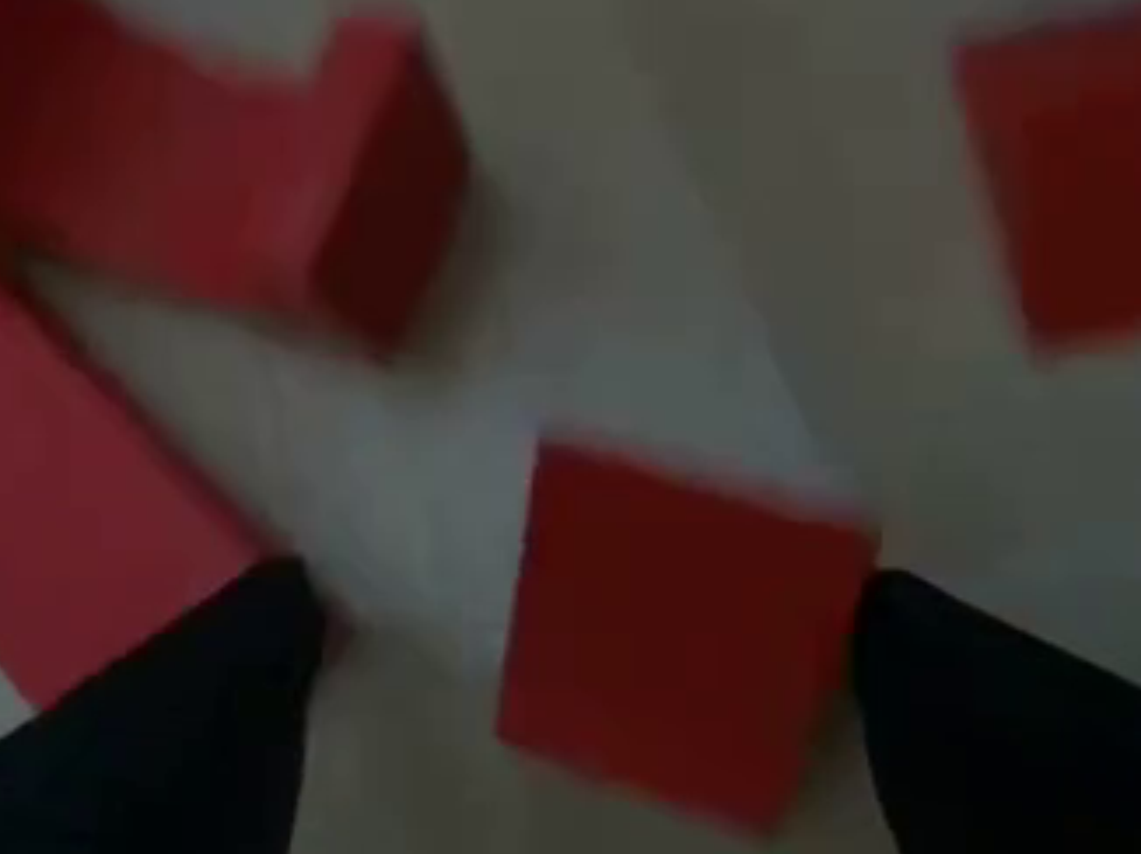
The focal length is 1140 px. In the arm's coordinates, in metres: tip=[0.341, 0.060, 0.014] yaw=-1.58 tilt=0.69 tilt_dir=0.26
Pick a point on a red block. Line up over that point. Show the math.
Red block: at (691, 582)
Spot straight below the gripper: (579, 619)
Gap right in the image ≈ 0.011 m
Gap up in the image ≈ 0.002 m
Image right, in the arm's axes = (cos(yaw), sin(yaw)) = (cos(-1.58), sin(-1.58)) = (-0.009, -1.000)
Image up, in the arm's axes = (-sin(yaw), cos(yaw)) = (1.000, -0.009)
Move = gap right * image right + gap up * image up = 0.011 * (-0.009, -1.000) + 0.002 * (1.000, -0.009) = (0.002, -0.011) m
Target = tip + move = (0.341, 0.060) + (0.002, -0.011) = (0.343, 0.049) m
Length of the move = sqrt(0.002^2 + (-0.011)^2) = 0.011 m
Lined up to begin with (within 0.02 m)? 0.011 < 0.02, so yes
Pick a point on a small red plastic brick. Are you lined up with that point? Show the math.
Small red plastic brick: at (61, 526)
Spot straight below the gripper: (579, 619)
Gap right in the image ≈ -0.059 m
Gap up in the image ≈ 0.012 m
Image right, in the arm's axes = (cos(yaw), sin(yaw)) = (cos(-1.58), sin(-1.58)) = (-0.009, -1.000)
Image up, in the arm's axes = (-sin(yaw), cos(yaw)) = (1.000, -0.009)
Move = gap right * image right + gap up * image up = -0.059 * (-0.009, -1.000) + 0.012 * (1.000, -0.009) = (0.013, 0.059) m
Target = tip + move = (0.341, 0.060) + (0.013, 0.059) = (0.354, 0.119) m
Length of the move = sqrt(0.013^2 + 0.059^2) = 0.060 m
Lined up (within 0.02 m)? 0.060 >= 0.02, so no
